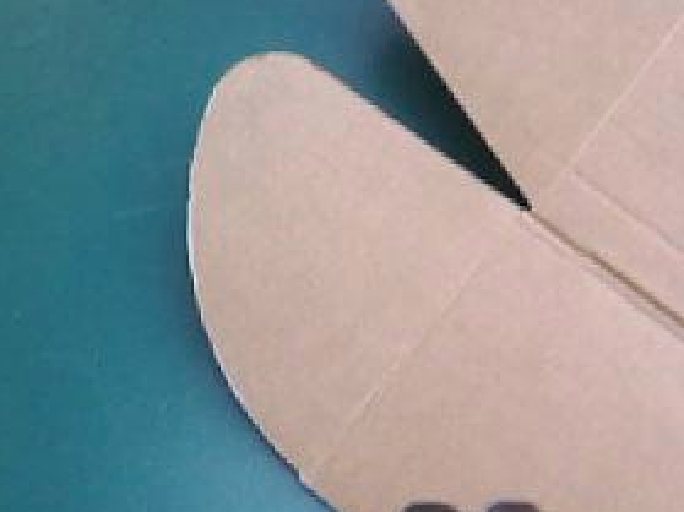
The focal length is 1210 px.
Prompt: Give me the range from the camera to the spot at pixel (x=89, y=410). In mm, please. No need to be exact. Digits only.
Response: 352

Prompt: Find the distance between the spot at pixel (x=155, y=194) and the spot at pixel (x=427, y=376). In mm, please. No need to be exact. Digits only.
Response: 101

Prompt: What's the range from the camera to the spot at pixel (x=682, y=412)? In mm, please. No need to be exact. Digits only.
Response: 332

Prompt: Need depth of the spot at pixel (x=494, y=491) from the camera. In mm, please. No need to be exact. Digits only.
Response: 328

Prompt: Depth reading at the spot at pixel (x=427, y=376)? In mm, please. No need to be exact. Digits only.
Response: 342

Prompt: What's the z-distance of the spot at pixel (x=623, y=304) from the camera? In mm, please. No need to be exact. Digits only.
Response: 345

